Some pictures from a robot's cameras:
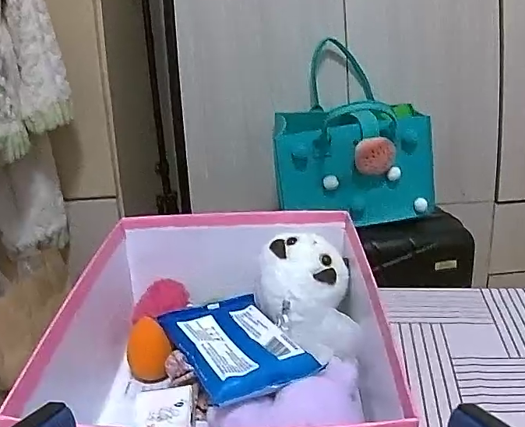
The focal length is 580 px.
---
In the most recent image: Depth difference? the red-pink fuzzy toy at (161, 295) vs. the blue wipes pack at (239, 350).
0.087 metres
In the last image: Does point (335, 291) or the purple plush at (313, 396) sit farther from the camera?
point (335, 291)
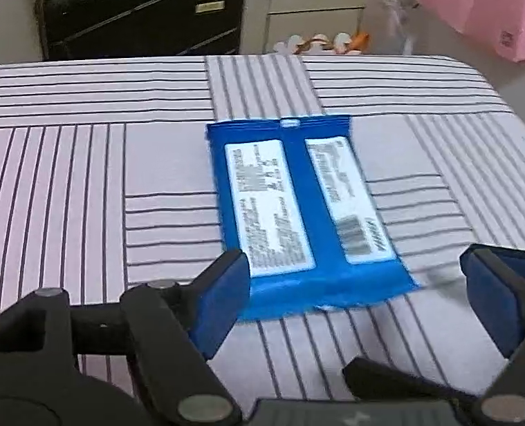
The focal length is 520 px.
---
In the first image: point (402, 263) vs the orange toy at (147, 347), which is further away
point (402, 263)
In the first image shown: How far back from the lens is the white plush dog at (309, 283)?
0.456 metres
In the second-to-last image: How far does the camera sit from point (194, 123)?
1.181 metres
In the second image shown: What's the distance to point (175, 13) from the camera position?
0.783 metres
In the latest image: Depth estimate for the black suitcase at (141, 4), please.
0.747 metres
